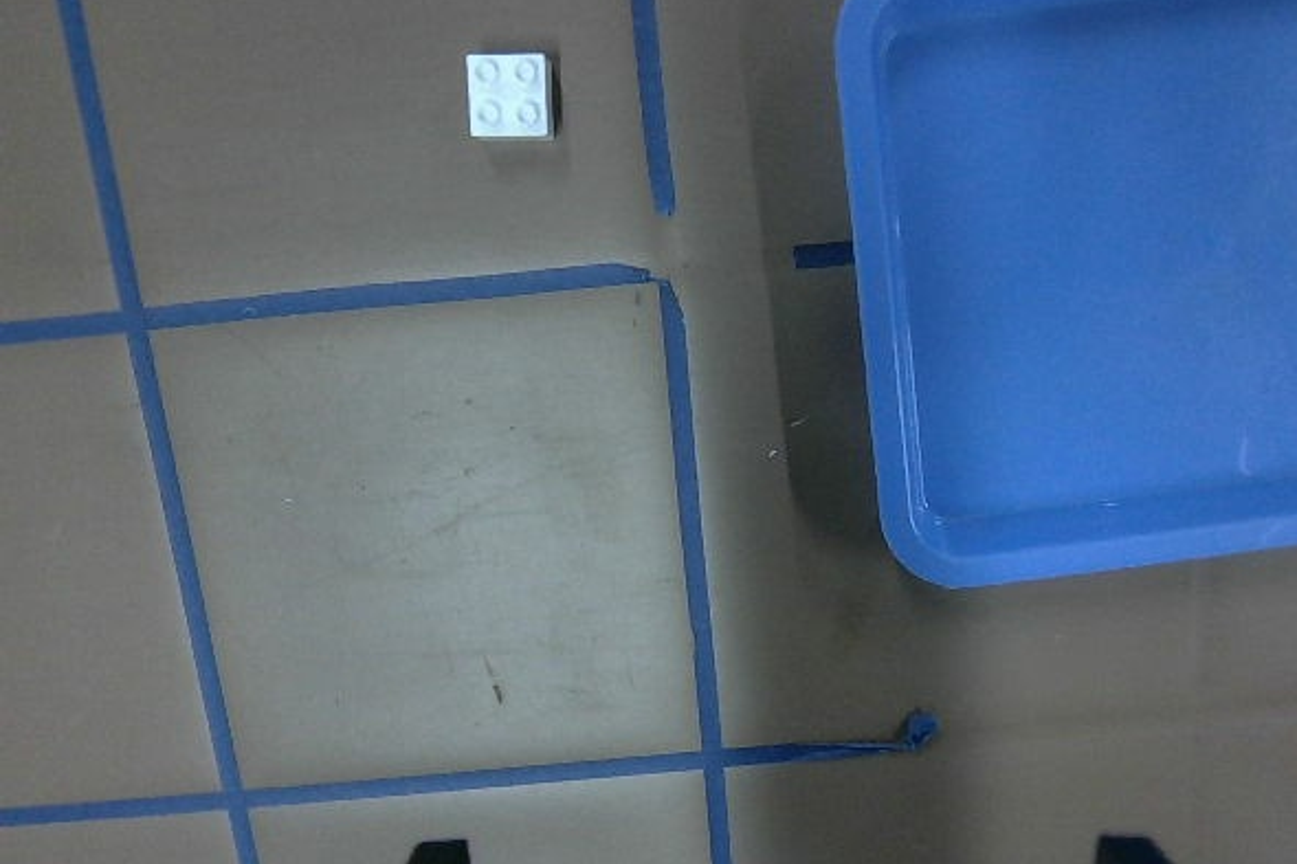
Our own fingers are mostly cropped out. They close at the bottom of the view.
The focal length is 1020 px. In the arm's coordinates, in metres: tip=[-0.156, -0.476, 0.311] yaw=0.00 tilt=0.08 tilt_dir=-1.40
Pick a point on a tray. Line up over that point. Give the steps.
Tray: at (1126, 165)
Going straight down, the gripper lands at: (731, 478)
Gap right in the image ≈ 0.174 m
Gap up in the image ≈ 0.136 m
Image right, in the arm's axes = (cos(yaw), sin(yaw)) = (cos(0.00), sin(0.00)) = (1.000, 0.000)
Image up, in the arm's axes = (-sin(yaw), cos(yaw)) = (0.000, 1.000)
Move = gap right · image right + gap up · image up = 0.174 · (1.000, 0.000) + 0.136 · (0.000, 1.000) = (0.174, 0.136) m
Target = tip + move = (-0.156, -0.476) + (0.174, 0.136) = (0.018, -0.340) m
Distance to move = √(0.174² + 0.136²) = 0.221 m
Lined up before moving (within 0.02 m)? 0.221 ≥ 0.02, so no
